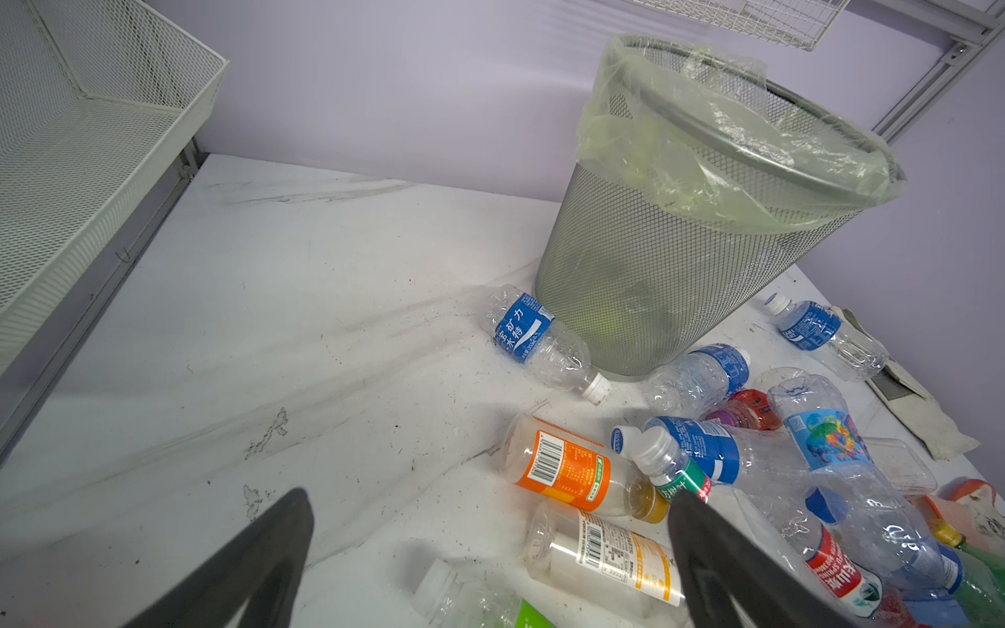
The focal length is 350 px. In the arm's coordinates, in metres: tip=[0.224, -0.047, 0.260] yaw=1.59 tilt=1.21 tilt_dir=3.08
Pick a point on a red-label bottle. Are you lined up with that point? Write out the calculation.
Red-label bottle: at (836, 569)
Where the gripper would land if lowered straight down: (419, 603)
Gap right in the image ≈ 0.359 m
Gap up in the image ≈ 0.024 m
Image right, in the arm's axes = (cos(yaw), sin(yaw)) = (cos(1.59), sin(1.59)) = (-0.019, 1.000)
Image up, in the arm's axes = (-sin(yaw), cos(yaw)) = (-1.000, -0.019)
Move = gap right × image right + gap up × image up = 0.359 × (-0.019, 1.000) + 0.024 × (-1.000, -0.019) = (-0.031, 0.359) m
Goal = tip + move = (0.224, -0.047) + (-0.031, 0.359) = (0.193, 0.312) m
Distance to move = √((-0.031)² + 0.359²) = 0.360 m
Lined up (within 0.02 m)? 0.360 ≥ 0.02, so no
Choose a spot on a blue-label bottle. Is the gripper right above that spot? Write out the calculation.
Blue-label bottle: at (519, 325)
Where the gripper would land if lowered straight down: (419, 603)
Gap right in the image ≈ 0.077 m
Gap up in the image ≈ 0.229 m
Image right, in the arm's axes = (cos(yaw), sin(yaw)) = (cos(1.59), sin(1.59)) = (-0.019, 1.000)
Image up, in the arm's axes = (-sin(yaw), cos(yaw)) = (-1.000, -0.019)
Move = gap right × image right + gap up × image up = 0.077 × (-0.019, 1.000) + 0.229 × (-1.000, -0.019) = (-0.230, 0.073) m
Goal = tip + move = (0.224, -0.047) + (-0.230, 0.073) = (-0.006, 0.026) m
Distance to move = √((-0.230)² + 0.073²) = 0.241 m
Lined up (within 0.02 m)? 0.241 ≥ 0.02, so no
